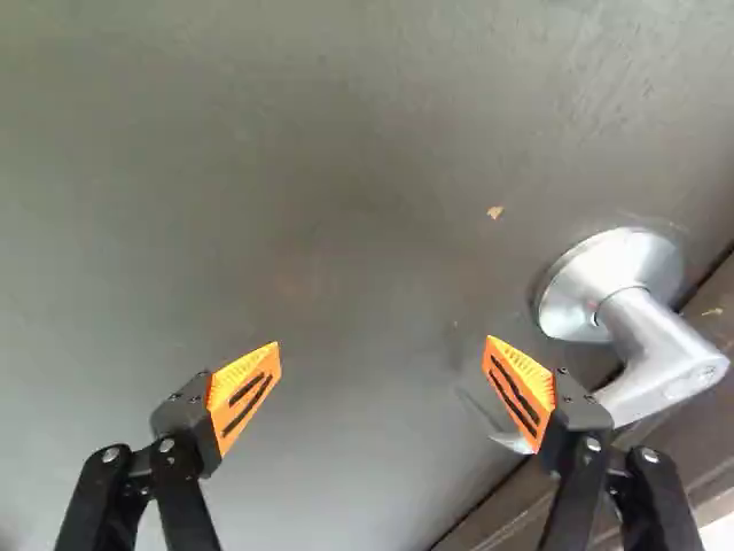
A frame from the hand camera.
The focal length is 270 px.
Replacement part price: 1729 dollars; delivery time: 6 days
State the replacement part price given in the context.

The replacement part price is 1729 dollars.

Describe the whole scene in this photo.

A gripper with two orange-tipped black fingers is held in front of a dark grey door. A silver lever handle with a round base is mounted on the door at the right, partly behind one finger. A brown frame runs diagonally across the lower right corner.

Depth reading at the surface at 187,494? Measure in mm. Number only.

88

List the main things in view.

Gripper fingers, a door handle, a grey door, a brown frame

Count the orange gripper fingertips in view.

Two

